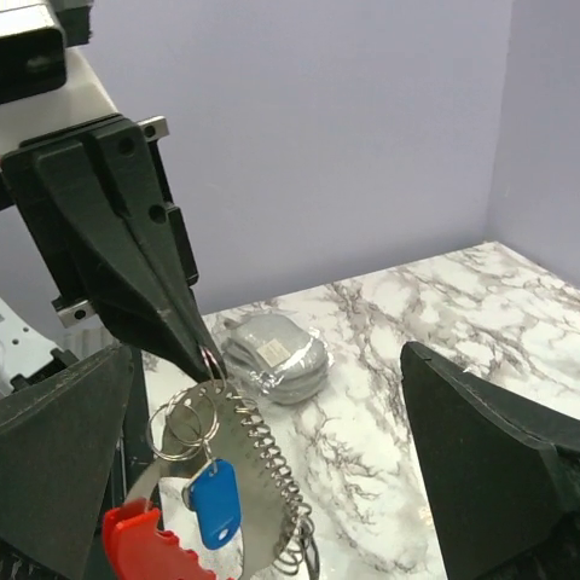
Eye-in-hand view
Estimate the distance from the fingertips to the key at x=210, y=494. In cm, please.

8.8

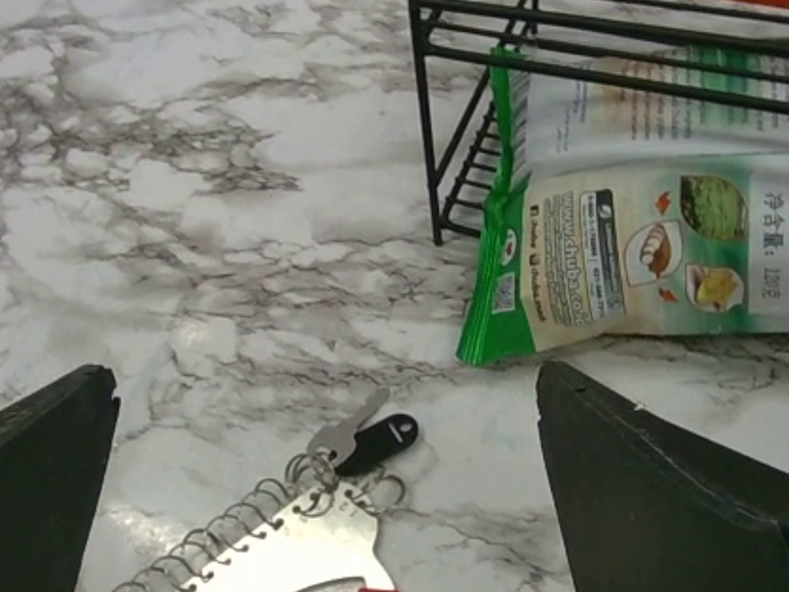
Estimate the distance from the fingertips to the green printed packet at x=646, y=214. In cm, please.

22.9

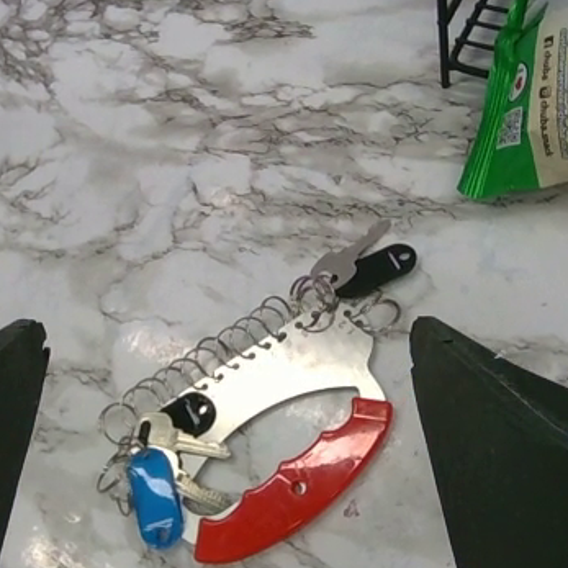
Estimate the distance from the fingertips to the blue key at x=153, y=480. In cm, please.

20.1

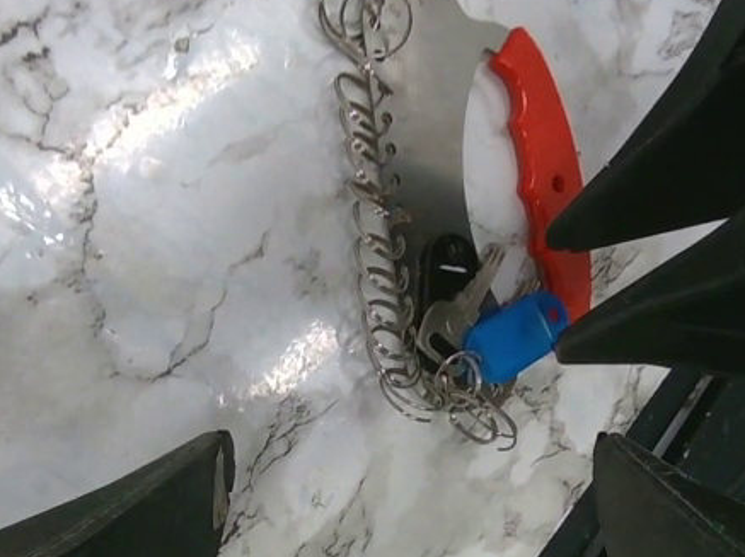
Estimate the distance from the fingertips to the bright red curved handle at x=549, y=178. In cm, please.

14.8

